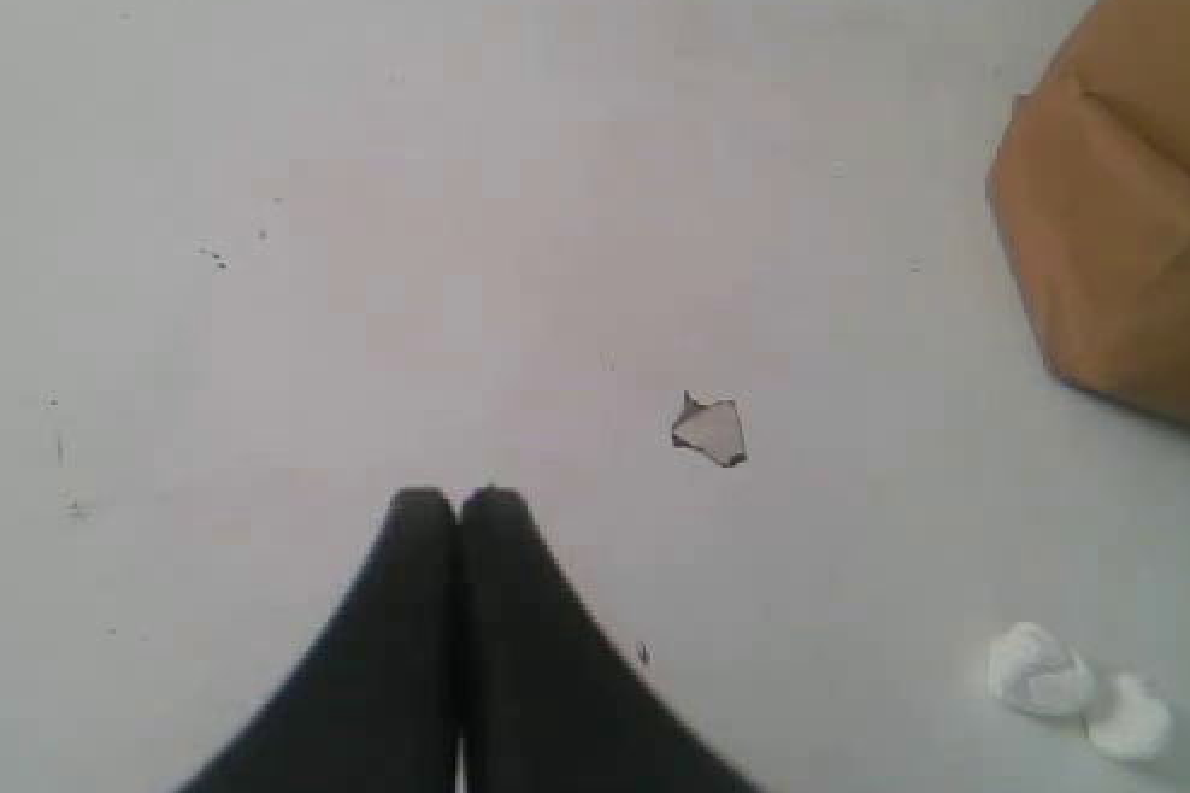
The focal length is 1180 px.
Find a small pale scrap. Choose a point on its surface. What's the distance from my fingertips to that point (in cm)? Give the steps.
Where the fingertips would meet: pixel (455, 576), depth ≈ 12.0 cm
Small pale scrap: pixel (702, 427), depth ≈ 31.6 cm
Forward = object depth - fingertip depth = 31.6 - 12.0 = 19.6 cm
Right of the fingertips ≈ 6.8 cm
Down from the fingertips ≈ 1.3 cm
Straight-line distance = √(forward² + right² + down²) = √(19.6² + 6.8² + 1.3²) = 20.8 cm
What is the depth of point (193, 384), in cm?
28.8
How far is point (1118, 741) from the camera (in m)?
0.281
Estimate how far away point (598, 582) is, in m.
0.278
